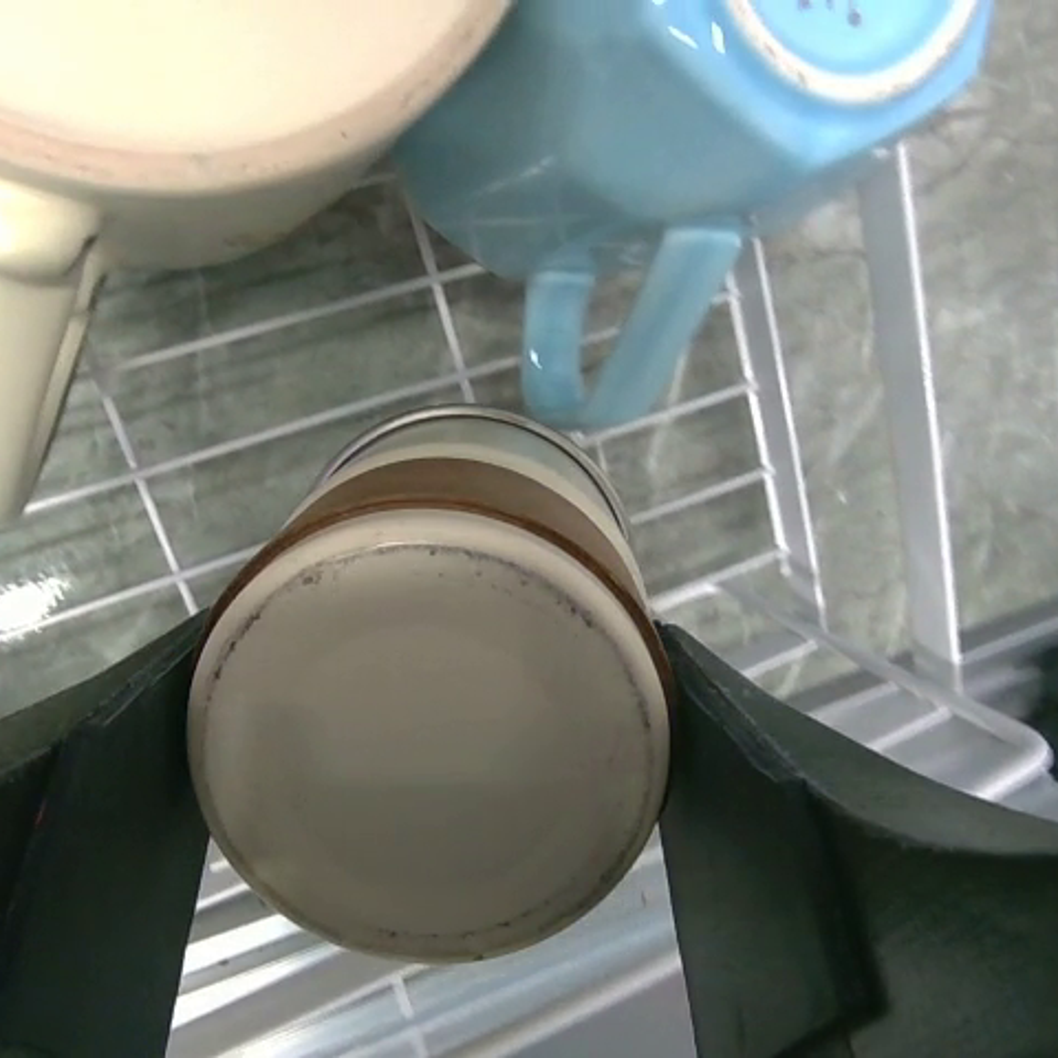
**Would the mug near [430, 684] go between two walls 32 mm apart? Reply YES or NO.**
NO

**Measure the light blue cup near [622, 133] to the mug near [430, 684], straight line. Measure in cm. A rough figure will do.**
8

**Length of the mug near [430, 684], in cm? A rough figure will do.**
9

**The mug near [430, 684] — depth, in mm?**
110

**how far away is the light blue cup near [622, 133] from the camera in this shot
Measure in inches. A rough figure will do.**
5

